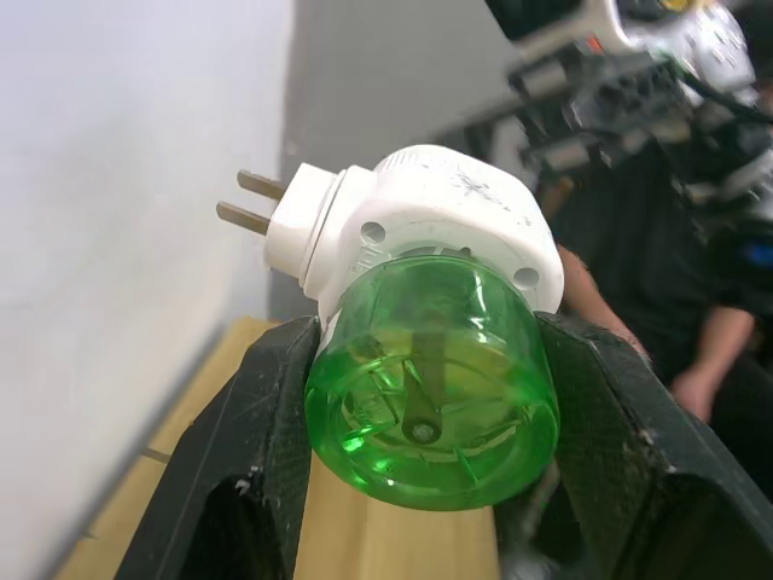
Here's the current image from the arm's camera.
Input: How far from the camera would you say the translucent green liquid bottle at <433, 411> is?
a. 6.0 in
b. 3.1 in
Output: b.
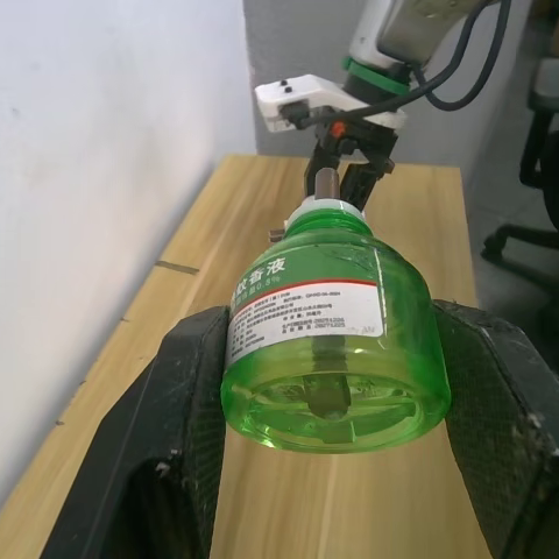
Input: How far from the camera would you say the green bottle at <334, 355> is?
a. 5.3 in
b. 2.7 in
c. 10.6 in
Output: b.
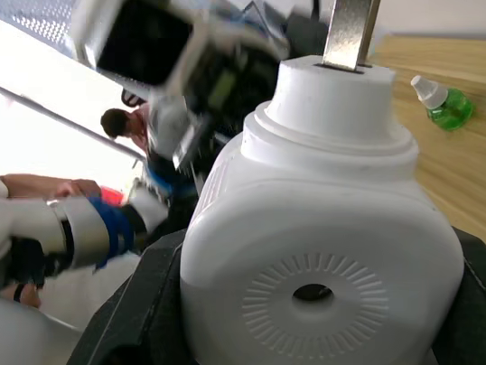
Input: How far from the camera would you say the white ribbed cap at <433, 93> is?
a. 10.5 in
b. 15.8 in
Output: b.
